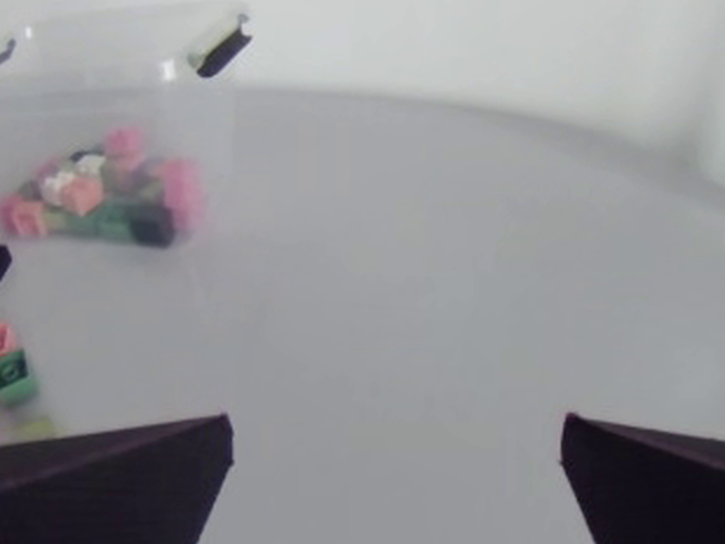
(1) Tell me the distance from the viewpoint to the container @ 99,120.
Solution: 35.5 centimeters
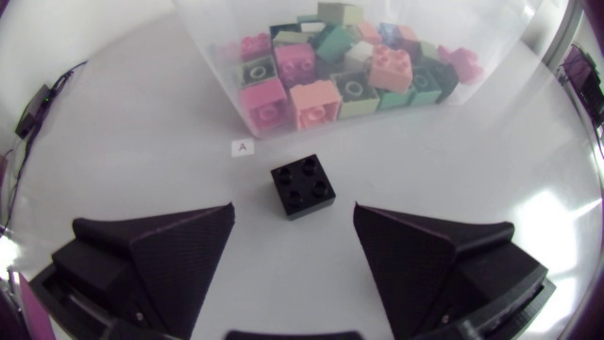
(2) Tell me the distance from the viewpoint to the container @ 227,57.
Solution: 9.1 centimeters
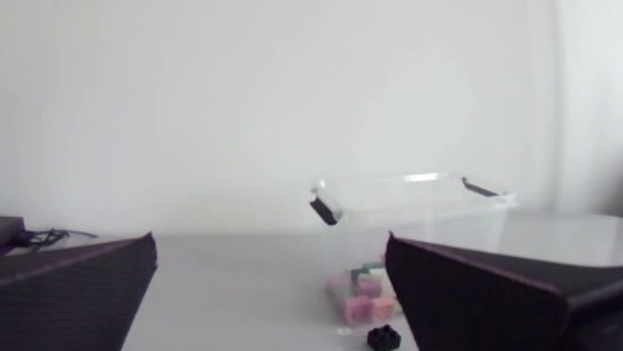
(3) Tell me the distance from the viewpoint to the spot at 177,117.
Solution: 74.4 centimeters
